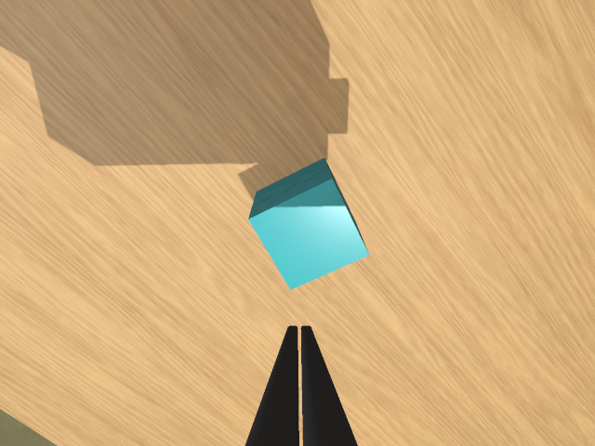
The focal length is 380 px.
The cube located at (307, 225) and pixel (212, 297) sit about 103 millimeters from each other.
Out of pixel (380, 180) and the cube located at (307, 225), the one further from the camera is pixel (380, 180).
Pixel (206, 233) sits 237 millimeters from the camera.
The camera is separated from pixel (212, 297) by 255 millimeters.
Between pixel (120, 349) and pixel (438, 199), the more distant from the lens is pixel (120, 349).
